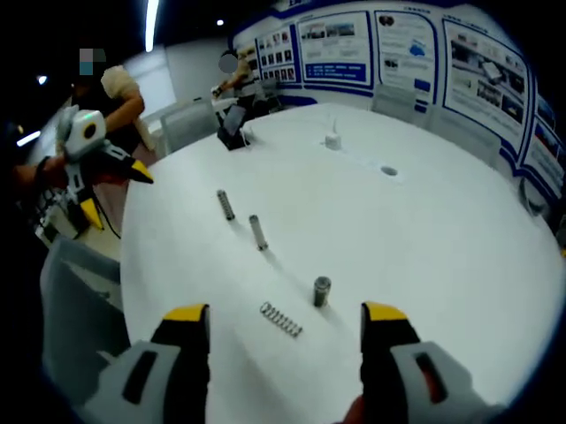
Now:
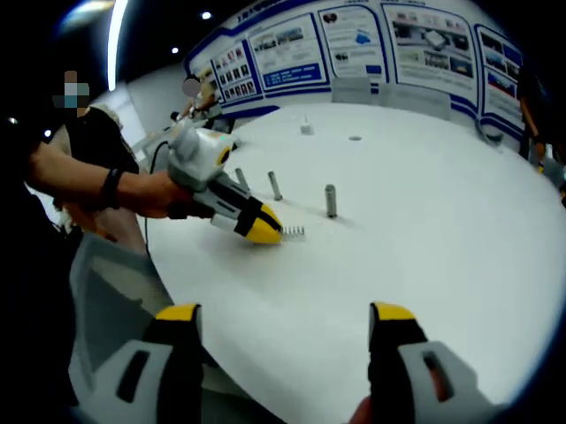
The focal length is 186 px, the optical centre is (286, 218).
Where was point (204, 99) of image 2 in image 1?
[235, 78]
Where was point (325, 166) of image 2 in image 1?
[339, 209]
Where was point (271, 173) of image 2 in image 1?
[254, 217]
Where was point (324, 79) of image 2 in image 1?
[368, 83]
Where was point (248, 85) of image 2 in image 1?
[289, 71]
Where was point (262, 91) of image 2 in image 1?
[301, 80]
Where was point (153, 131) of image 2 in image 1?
[184, 98]
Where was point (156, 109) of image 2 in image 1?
[192, 77]
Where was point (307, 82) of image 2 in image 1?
[350, 82]
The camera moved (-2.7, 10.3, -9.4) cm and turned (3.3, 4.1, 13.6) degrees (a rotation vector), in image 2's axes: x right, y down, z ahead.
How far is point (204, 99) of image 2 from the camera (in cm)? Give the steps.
Same point in image 1: (235, 78)
Lens distortion: too large to triangulate
Depth by eye ≈ 186.9 cm
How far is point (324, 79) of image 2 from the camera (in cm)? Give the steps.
Same point in image 1: (368, 83)
Lens distortion: too large to triangulate
Depth by eye ≈ 180.8 cm
